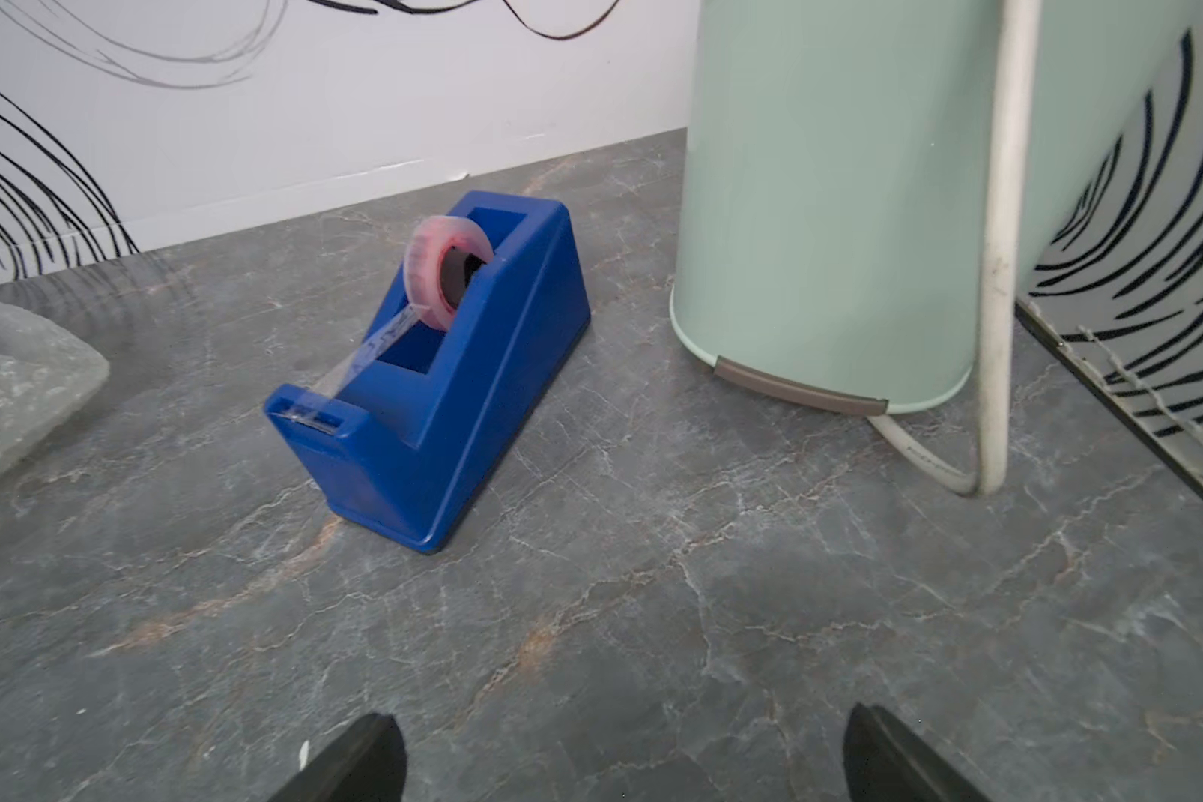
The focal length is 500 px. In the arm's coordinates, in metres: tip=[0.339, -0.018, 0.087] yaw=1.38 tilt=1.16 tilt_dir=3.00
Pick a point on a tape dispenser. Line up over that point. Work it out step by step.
Tape dispenser: pixel (431, 372)
Where the gripper would land: (654, 798)
Gap right in the image ≈ -0.080 m
Gap up in the image ≈ 0.126 m
Image right, in the arm's axes = (cos(yaw), sin(yaw)) = (cos(1.38), sin(1.38)) = (0.190, 0.982)
Image up, in the arm's axes = (-sin(yaw), cos(yaw)) = (-0.982, 0.190)
Move = gap right · image right + gap up · image up = -0.080 · (0.190, 0.982) + 0.126 · (-0.982, 0.190) = (-0.139, -0.055) m
Goal = tip + move = (0.339, -0.018) + (-0.139, -0.055) = (0.200, -0.073) m
Distance to move = √((-0.139)² + (-0.055)²) = 0.149 m
Lined up before the move (within 0.02 m)? 0.149 ≥ 0.02, so no
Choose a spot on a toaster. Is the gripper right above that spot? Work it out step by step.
Toaster: pixel (835, 201)
Where the gripper would land: (654, 798)
Gap right in the image ≈ 0.067 m
Gap up in the image ≈ 0.133 m
Image right, in the arm's axes = (cos(yaw), sin(yaw)) = (cos(1.38), sin(1.38)) = (0.190, 0.982)
Image up, in the arm's axes = (-sin(yaw), cos(yaw)) = (-0.982, 0.190)
Move = gap right · image right + gap up · image up = 0.067 · (0.190, 0.982) + 0.133 · (-0.982, 0.190) = (-0.118, 0.091) m
Goal = tip + move = (0.339, -0.018) + (-0.118, 0.091) = (0.221, 0.073) m
Distance to move = √((-0.118)² + 0.091²) = 0.149 m
Lined up (within 0.02 m)? 0.149 ≥ 0.02, so no
